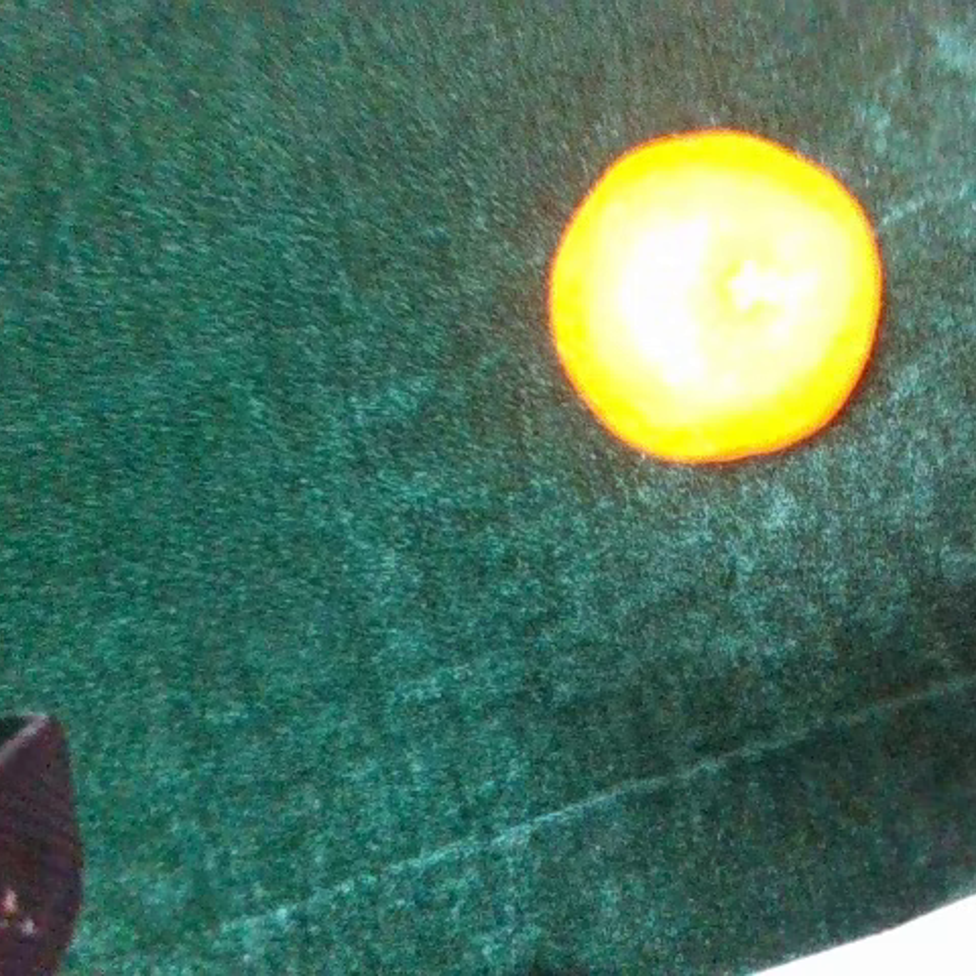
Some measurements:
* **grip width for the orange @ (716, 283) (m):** 0.073
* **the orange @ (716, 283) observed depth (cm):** 26.2
